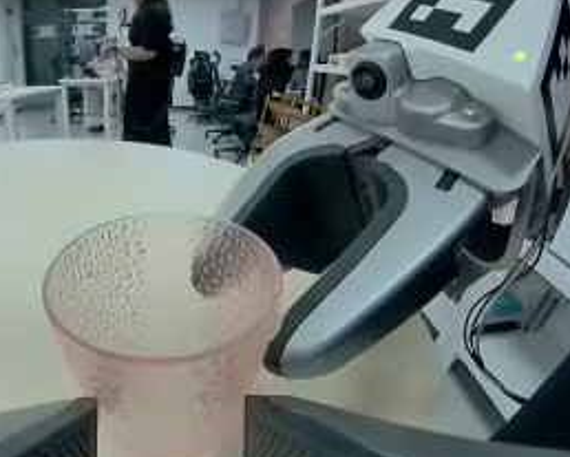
How far away does pixel [383, 153] sit from the point where this was shot?
A) 0.050 m
B) 0.143 m
C) 0.084 m
-> B
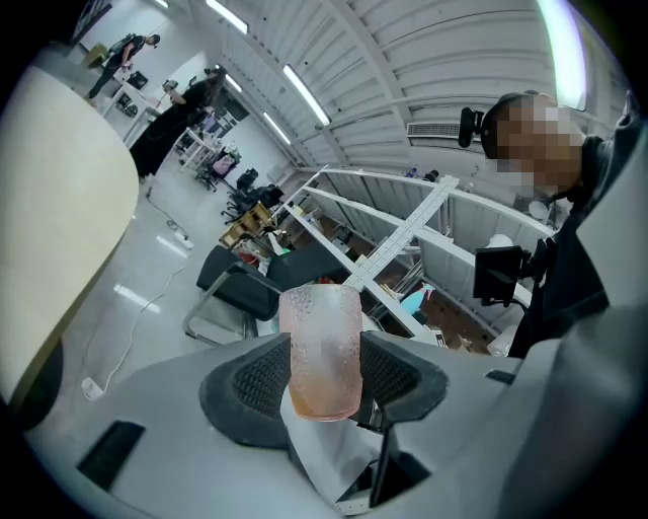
How far away does pixel [409, 159] sit from the point where this was shot?
A) 1.266 m
B) 2.038 m
C) 5.281 m
D) 3.280 m
-> B
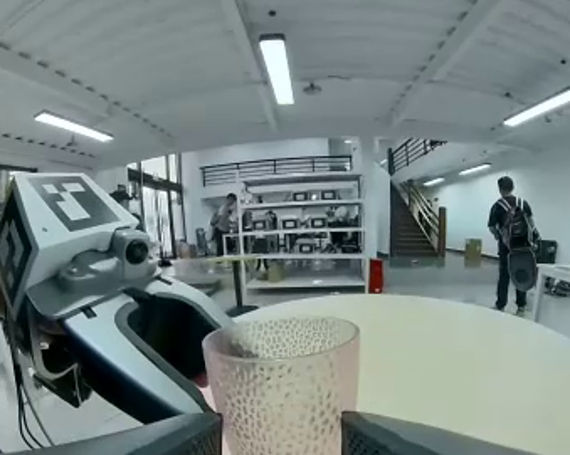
How far away does the cup at [283, 403] sit from the point where this was shot?
A) 0.090 m
B) 0.048 m
-> A
